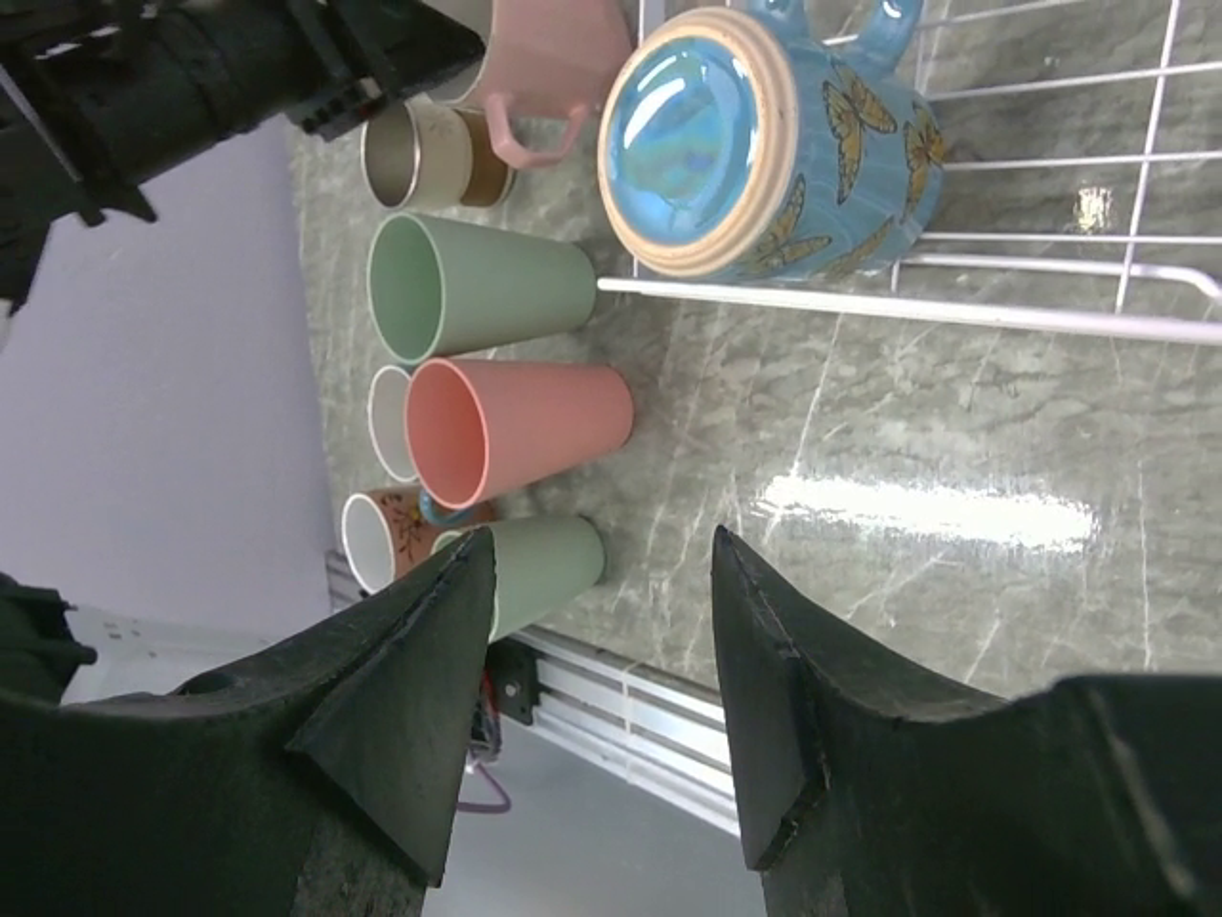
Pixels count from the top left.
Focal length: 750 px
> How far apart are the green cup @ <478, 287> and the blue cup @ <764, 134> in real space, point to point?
Roughly 0.235 meters.
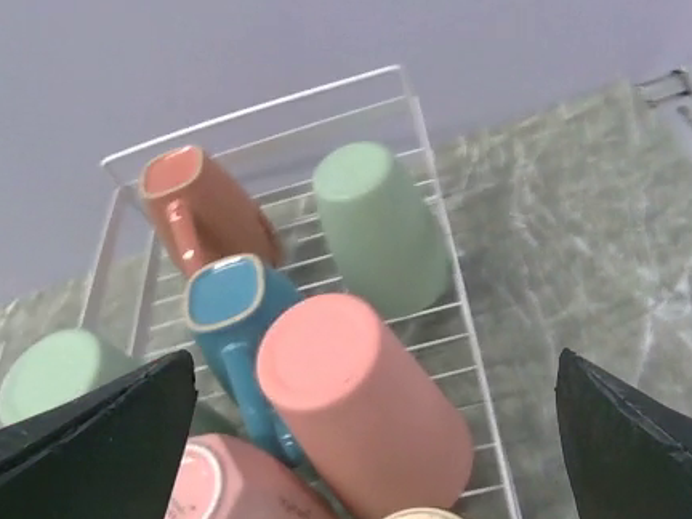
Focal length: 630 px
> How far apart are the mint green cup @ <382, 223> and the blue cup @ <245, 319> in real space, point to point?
Roughly 0.094 meters.
